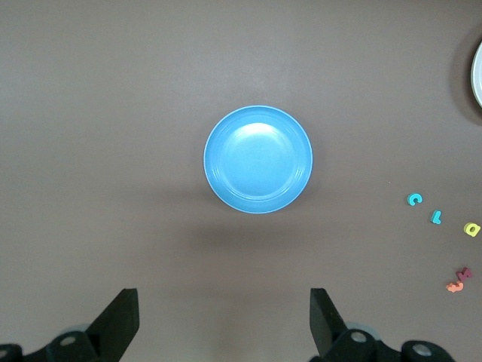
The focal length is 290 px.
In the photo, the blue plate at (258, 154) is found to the right of the gripper.
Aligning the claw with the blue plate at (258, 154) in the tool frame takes 3.8 cm to the right and 8.3 cm up.
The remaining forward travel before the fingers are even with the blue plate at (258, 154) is 39.2 cm.
